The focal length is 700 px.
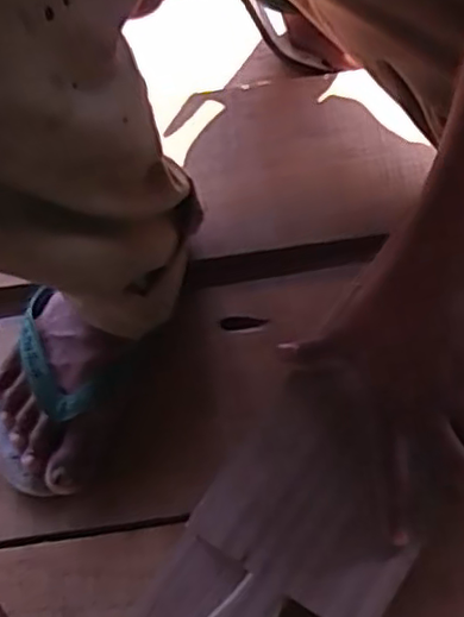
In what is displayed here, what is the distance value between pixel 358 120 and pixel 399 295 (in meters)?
0.277

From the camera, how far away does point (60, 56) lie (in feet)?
0.865

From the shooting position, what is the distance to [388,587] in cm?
42.2

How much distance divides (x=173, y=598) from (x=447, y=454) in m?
0.206

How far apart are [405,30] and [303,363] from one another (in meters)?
0.224

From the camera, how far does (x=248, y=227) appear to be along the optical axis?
613 mm

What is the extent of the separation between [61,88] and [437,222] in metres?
0.219

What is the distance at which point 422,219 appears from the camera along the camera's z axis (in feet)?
1.314

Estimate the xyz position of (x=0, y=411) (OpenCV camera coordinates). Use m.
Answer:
(-0.173, 0.081, 0.550)

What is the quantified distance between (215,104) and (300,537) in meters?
0.407

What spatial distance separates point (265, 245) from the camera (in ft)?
1.979

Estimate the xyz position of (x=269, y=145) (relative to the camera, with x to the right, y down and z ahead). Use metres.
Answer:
(0.037, -0.142, 0.646)

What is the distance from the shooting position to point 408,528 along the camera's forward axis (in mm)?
434

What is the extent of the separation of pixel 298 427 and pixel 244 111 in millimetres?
320

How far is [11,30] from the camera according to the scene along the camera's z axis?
0.789 feet

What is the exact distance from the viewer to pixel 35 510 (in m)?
0.520

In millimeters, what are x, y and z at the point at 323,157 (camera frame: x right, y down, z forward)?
(84, -131, 635)

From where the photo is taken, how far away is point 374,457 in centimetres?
44.2
